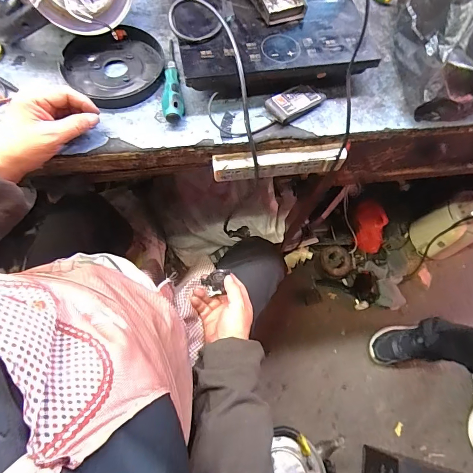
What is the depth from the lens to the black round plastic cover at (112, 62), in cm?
52.3
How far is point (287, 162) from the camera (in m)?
0.533
